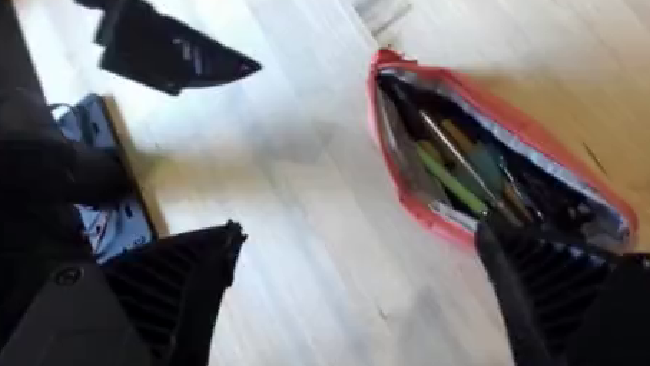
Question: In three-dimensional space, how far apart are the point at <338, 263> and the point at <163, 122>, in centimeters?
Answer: 25.4 cm

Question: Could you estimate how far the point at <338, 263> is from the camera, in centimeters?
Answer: 46.3 cm

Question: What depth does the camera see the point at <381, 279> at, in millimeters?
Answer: 445 mm

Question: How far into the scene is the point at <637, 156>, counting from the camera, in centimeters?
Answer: 38.7 cm

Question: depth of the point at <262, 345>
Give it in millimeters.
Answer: 475 mm

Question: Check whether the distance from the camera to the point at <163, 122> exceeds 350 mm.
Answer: Yes

